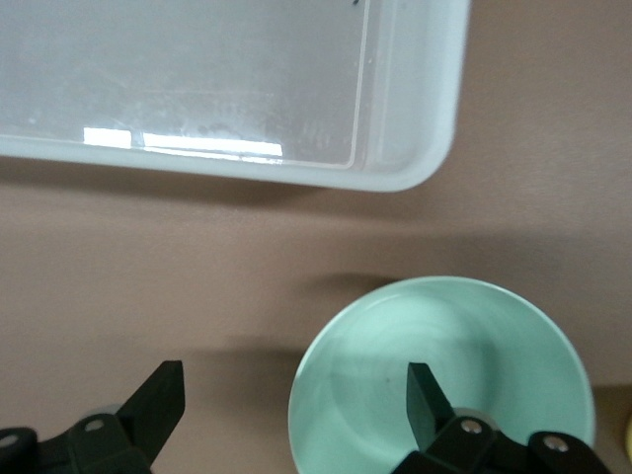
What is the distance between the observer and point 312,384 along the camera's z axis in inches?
7.31

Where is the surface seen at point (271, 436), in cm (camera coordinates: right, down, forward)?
(-2.5, 10.3, 19.9)

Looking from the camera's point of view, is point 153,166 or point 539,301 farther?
point 539,301

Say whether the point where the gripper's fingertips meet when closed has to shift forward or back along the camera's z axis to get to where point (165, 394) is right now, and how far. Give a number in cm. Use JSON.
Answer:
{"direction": "back", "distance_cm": 3.0}

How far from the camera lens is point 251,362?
0.196 meters

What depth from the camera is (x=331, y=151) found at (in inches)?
7.37

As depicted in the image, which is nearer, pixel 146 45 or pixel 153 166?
pixel 153 166

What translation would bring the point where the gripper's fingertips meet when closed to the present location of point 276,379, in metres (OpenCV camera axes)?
(-0.011, 0.009, 0.033)

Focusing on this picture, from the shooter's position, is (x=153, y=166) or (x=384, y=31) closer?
(x=153, y=166)

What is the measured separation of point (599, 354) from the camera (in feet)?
0.640

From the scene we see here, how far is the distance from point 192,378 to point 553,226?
0.654 ft

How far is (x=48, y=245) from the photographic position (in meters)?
0.192

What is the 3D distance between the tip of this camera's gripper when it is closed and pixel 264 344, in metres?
0.037

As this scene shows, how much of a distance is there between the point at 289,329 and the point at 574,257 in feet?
0.486

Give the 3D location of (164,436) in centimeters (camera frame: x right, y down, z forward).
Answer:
(-5.4, 6.9, 13.4)

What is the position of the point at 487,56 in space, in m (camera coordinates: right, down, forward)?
(0.082, -0.089, 0.184)

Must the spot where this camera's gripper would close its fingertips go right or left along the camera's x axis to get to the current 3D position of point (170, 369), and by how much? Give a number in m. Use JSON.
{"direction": "left", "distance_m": 0.045}

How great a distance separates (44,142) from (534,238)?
0.816 feet

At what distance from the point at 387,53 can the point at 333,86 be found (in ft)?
0.096

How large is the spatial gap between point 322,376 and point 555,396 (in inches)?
4.16

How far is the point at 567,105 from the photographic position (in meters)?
0.186

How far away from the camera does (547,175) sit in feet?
0.618

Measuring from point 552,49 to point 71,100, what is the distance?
0.774 ft

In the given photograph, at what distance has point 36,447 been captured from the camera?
0.101 metres

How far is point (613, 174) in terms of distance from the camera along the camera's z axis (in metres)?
0.188
